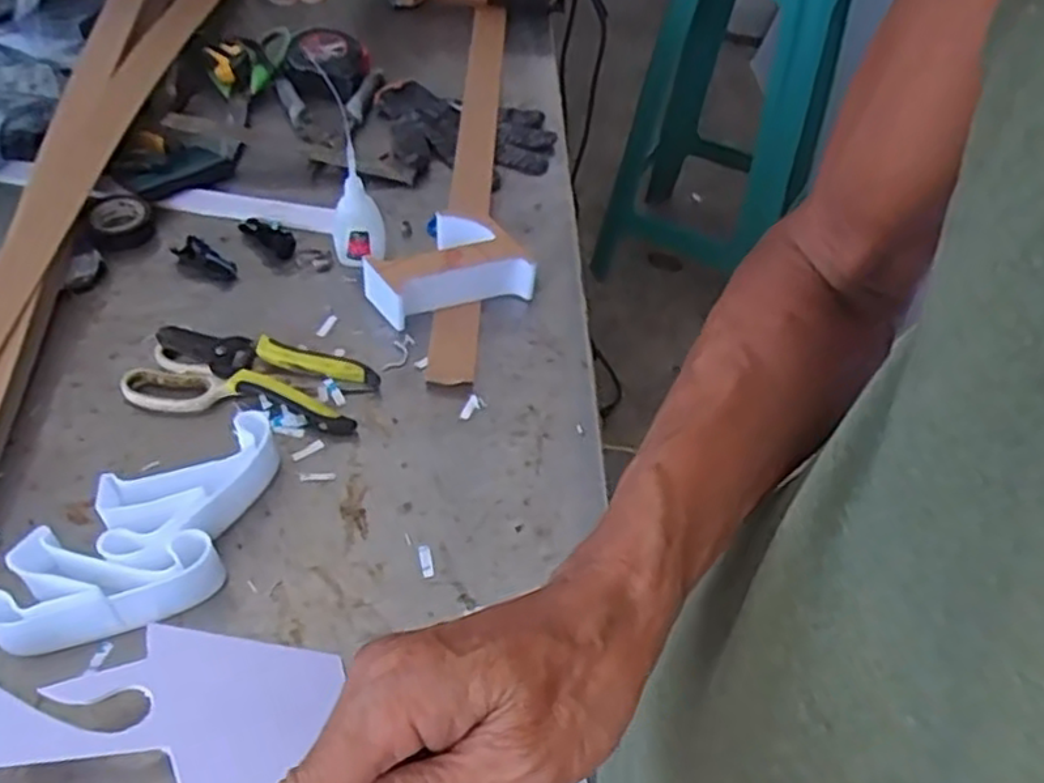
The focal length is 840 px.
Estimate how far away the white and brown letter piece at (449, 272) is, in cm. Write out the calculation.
Edges: (364, 292), (525, 254)
True span parallel to the image plane ≈ 14.3 cm
Apparent span = √((525 - 364)² + (292 - 254)²) = 165 px
Depth = focal length × true span / apparent span = 840 × 14.3 / 165 = 72.8 cm
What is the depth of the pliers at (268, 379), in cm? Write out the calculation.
Edges: (165, 326), (370, 394)
True span parallel to the image plane ≈ 17.0 cm
Apparent span = √((370 - 165)² + (394 - 326)²) = 216 px
Depth = focal length × true span / apparent span = 840 × 17.0 / 216 = 66.1 cm
